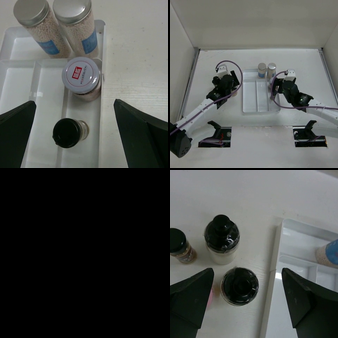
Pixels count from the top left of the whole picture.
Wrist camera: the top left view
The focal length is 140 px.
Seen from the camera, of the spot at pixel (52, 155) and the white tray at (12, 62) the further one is the white tray at (12, 62).
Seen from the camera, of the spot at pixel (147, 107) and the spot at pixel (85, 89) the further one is the spot at pixel (147, 107).
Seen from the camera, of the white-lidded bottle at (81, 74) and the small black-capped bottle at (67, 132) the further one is the white-lidded bottle.
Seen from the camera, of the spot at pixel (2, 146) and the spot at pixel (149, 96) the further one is the spot at pixel (149, 96).
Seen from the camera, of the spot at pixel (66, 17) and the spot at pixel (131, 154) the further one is the spot at pixel (66, 17).
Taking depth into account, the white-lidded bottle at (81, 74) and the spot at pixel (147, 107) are 16 centimetres apart.
